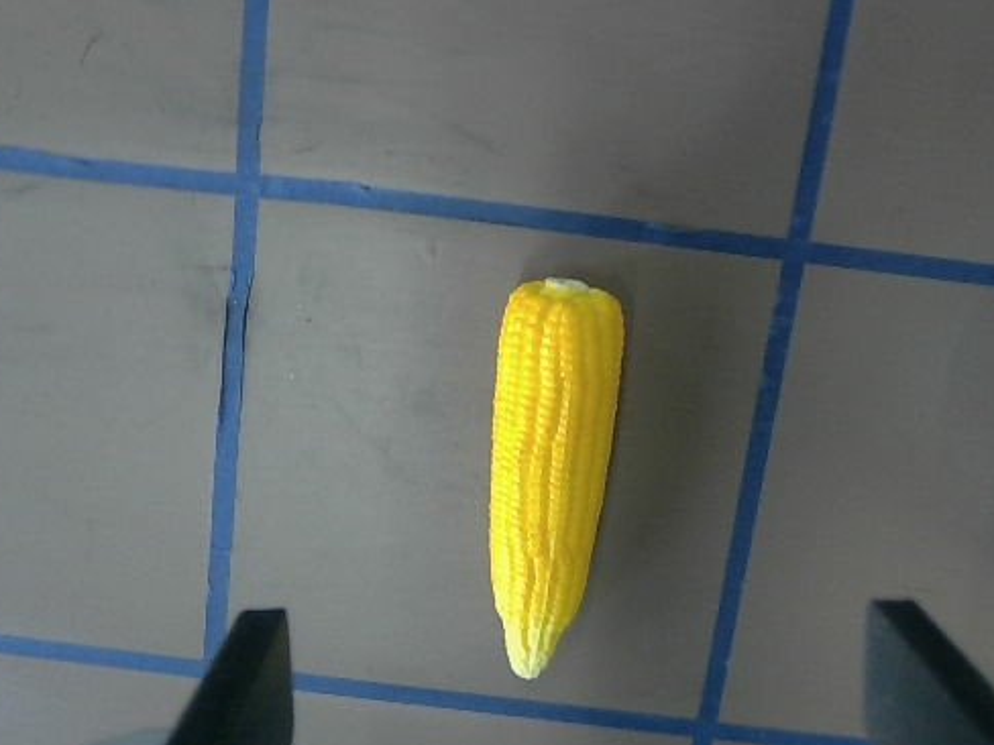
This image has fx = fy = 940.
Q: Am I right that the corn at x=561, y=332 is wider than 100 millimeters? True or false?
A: false
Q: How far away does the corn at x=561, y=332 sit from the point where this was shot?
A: approx. 374 millimeters
